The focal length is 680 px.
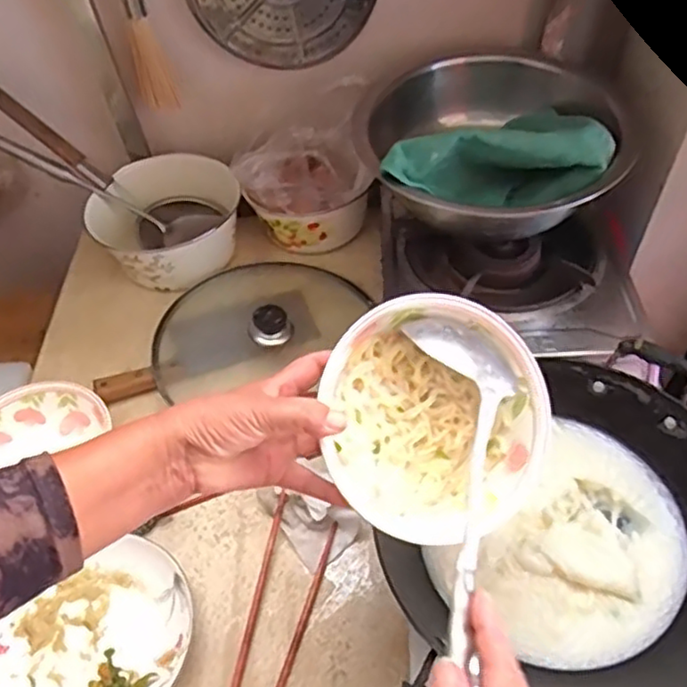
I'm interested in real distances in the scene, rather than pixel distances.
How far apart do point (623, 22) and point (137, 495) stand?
0.827m

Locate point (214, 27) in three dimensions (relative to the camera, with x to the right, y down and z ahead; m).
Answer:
(-0.164, -0.403, 0.864)

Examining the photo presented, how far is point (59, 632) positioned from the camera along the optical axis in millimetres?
668

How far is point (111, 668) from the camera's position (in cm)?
64.2

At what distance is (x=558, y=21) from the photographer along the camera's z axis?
2.853ft

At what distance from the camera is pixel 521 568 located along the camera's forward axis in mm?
614

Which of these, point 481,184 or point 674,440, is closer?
point 674,440

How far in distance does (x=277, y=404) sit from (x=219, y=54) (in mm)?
627

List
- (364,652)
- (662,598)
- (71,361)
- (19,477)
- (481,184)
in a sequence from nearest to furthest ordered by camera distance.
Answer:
(19,477) → (662,598) → (364,652) → (481,184) → (71,361)

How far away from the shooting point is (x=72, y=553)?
0.410 meters

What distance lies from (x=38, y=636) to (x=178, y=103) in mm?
683

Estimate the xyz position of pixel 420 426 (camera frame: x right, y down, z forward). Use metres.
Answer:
(0.058, 0.063, 0.509)

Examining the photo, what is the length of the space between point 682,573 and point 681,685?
12.4cm

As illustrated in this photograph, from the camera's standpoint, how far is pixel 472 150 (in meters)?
0.750

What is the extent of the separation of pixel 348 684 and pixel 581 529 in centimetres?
25.9

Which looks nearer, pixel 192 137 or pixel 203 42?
pixel 203 42

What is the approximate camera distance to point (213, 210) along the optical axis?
100.5 cm

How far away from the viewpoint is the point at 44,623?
673mm

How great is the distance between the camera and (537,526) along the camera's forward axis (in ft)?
2.074

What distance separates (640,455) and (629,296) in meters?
0.238

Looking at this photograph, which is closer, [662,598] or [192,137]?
[662,598]

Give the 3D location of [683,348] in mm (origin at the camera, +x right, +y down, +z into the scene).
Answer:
(528, 8, 1051)

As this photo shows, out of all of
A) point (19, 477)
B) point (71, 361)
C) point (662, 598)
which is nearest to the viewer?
point (19, 477)
